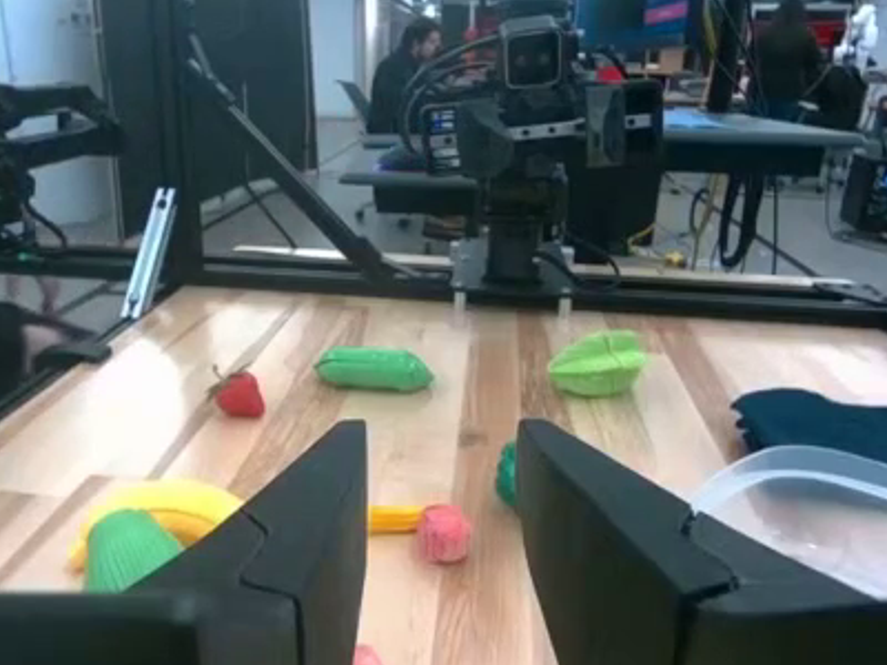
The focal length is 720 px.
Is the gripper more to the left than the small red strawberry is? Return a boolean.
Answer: False
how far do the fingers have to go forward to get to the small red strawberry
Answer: About 362 millimetres
